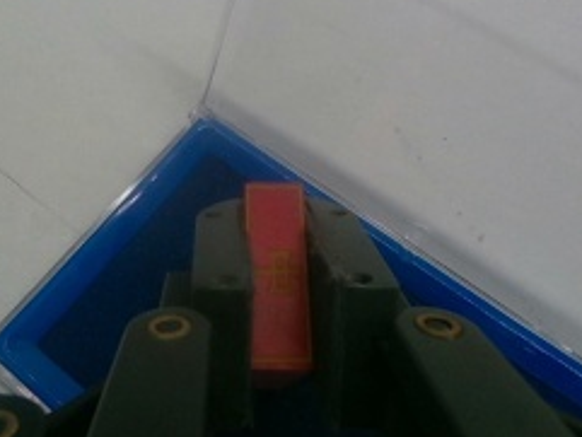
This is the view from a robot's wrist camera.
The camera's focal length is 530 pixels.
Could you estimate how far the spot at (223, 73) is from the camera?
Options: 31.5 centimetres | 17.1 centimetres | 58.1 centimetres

17.1 centimetres

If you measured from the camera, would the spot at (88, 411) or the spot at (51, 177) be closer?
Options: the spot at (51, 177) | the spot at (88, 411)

the spot at (88, 411)

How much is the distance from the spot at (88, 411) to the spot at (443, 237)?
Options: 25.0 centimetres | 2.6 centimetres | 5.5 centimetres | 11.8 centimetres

11.8 centimetres

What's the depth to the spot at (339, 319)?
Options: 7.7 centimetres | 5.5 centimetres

7.7 centimetres

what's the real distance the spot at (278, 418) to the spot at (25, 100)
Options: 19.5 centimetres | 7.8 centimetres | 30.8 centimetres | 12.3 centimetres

12.3 centimetres

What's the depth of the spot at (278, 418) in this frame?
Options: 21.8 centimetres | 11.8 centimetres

11.8 centimetres

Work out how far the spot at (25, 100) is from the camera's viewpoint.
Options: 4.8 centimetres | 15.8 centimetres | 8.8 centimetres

15.8 centimetres

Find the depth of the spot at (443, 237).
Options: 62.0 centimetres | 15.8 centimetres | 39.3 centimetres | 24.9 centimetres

15.8 centimetres

